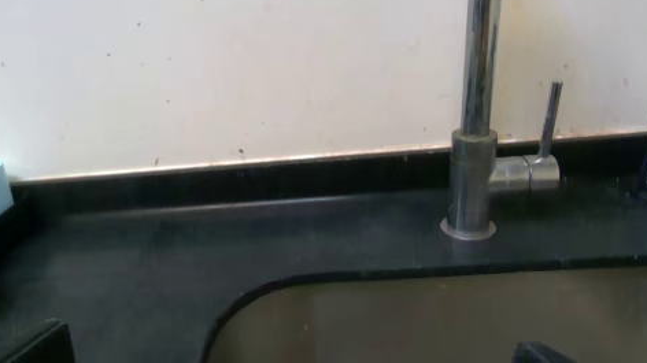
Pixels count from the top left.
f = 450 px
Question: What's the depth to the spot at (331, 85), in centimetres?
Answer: 49.1 centimetres

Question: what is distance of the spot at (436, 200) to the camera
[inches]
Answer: 19.1 inches

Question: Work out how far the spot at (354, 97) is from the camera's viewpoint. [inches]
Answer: 19.6 inches

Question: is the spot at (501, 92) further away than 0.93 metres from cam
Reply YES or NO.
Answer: NO

